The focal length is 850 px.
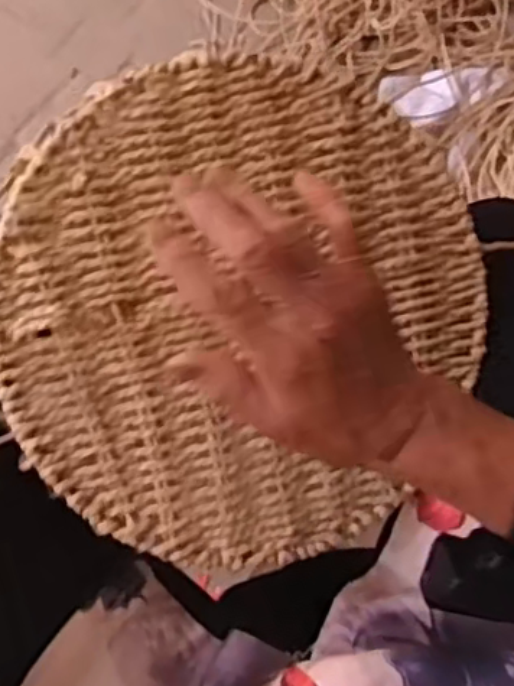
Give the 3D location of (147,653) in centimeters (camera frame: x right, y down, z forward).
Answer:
(-6.1, 17.3, 48.1)

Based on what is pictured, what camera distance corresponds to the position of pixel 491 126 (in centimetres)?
119.5

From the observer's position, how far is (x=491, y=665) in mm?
372

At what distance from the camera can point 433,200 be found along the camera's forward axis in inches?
19.54

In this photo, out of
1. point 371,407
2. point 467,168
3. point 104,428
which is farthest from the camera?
point 467,168

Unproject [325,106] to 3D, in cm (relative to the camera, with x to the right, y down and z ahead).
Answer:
(4.0, -13.7, 48.4)

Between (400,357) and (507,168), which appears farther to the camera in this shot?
(507,168)

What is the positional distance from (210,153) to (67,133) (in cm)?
7.8

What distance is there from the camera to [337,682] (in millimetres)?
364

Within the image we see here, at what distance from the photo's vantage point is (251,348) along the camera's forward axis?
0.381 meters

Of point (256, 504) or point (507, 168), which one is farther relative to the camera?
point (507, 168)

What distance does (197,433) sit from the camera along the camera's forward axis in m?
0.478

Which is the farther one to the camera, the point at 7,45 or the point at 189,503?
the point at 7,45

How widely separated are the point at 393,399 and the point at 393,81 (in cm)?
90.9

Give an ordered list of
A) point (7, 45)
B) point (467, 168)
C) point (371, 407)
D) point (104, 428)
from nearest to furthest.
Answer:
1. point (371, 407)
2. point (104, 428)
3. point (467, 168)
4. point (7, 45)

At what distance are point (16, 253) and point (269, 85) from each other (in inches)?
6.61

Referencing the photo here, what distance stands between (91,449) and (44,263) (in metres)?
0.105

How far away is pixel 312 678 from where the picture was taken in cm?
36.9

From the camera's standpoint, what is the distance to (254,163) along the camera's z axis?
18.52 inches

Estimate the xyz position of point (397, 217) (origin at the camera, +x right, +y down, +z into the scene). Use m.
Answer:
(0.083, -0.074, 0.495)

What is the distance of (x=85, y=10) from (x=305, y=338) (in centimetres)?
112.1

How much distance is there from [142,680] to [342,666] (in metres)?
0.151

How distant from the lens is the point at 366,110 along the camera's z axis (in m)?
0.483
